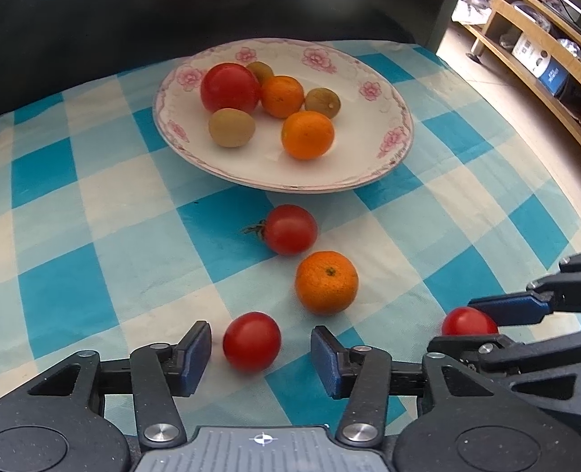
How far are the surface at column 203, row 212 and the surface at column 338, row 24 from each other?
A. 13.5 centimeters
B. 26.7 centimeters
B
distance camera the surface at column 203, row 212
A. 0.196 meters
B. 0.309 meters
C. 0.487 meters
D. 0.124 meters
A
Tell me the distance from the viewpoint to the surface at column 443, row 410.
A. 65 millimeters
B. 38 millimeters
A
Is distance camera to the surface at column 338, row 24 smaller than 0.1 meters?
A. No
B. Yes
A
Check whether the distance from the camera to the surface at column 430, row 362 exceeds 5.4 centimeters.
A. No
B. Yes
B
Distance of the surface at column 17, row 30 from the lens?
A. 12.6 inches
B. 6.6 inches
B
